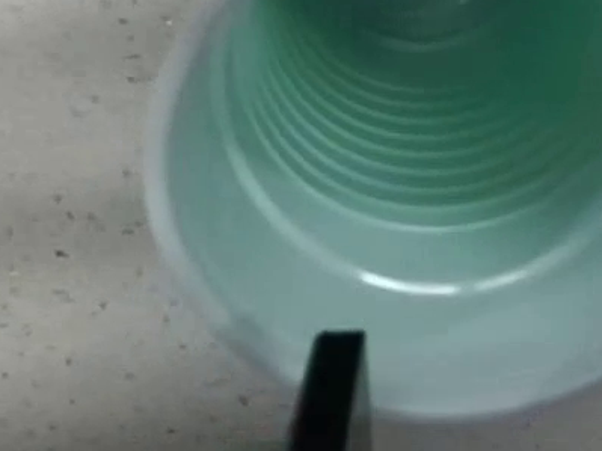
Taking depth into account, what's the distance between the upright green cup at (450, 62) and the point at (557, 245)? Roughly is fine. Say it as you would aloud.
Seven centimetres.
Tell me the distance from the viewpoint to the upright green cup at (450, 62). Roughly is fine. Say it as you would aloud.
Twenty-six centimetres.
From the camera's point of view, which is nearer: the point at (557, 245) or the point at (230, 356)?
The point at (557, 245).
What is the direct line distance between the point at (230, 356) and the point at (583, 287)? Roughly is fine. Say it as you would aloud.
Sixteen centimetres.
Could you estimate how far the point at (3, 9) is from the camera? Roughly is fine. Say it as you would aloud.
Twenty-seven centimetres.
